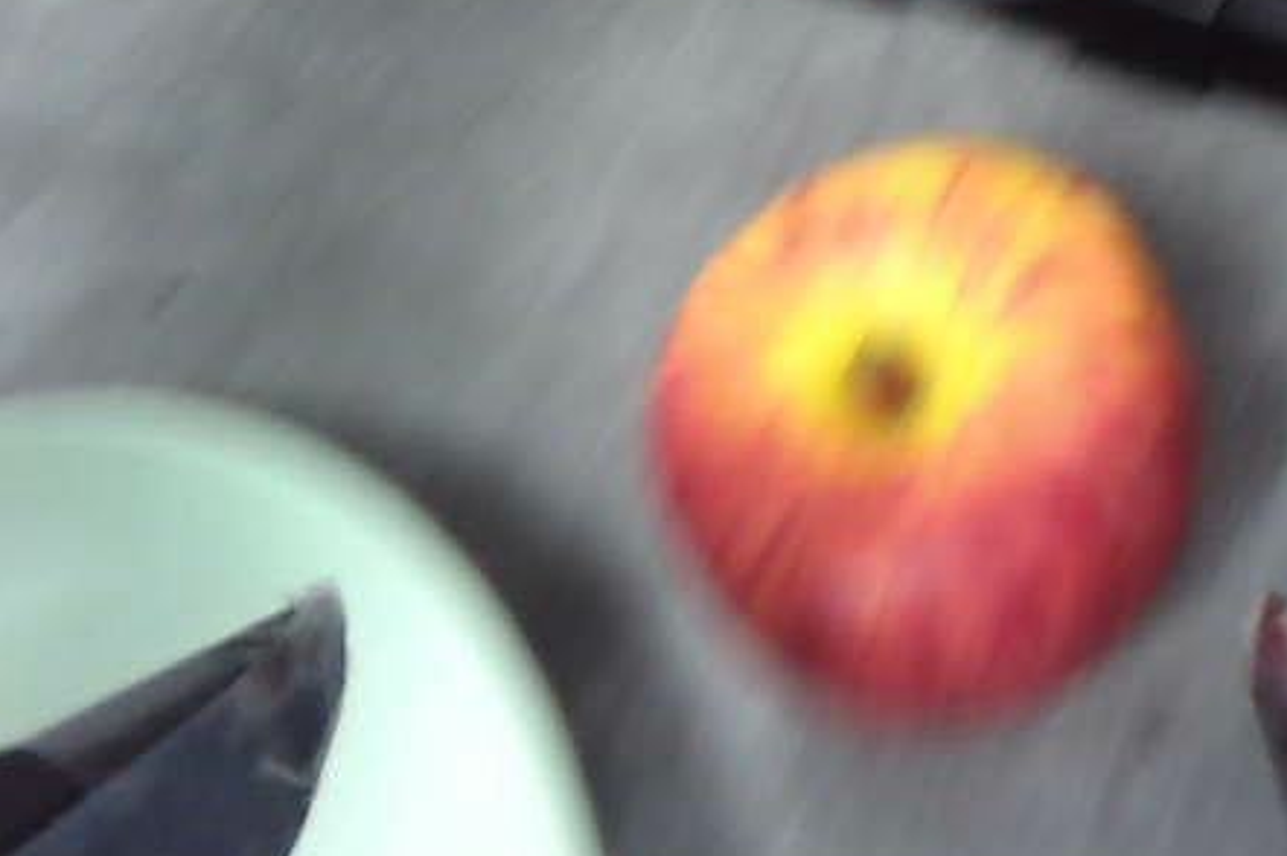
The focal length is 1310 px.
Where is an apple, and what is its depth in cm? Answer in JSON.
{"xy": [921, 409], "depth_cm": 15.1}
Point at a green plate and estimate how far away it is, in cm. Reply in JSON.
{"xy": [56, 543], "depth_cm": 24.1}
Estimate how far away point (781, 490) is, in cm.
15.1
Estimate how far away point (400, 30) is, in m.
0.265
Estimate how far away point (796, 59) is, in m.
0.245
